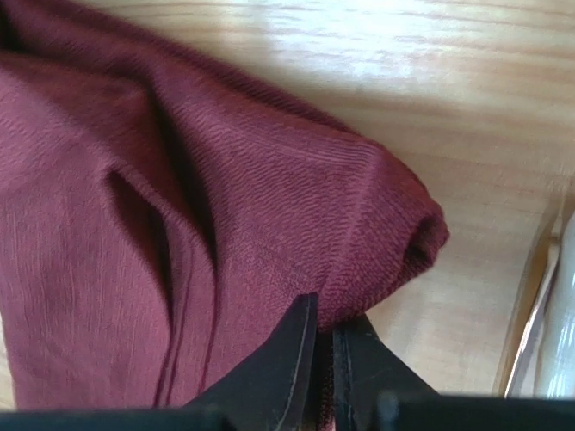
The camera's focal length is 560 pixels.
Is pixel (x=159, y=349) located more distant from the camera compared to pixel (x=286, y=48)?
Yes
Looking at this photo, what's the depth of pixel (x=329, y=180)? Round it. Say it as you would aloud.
Fourteen centimetres
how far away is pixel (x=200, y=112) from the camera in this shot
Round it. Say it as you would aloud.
Fifteen centimetres
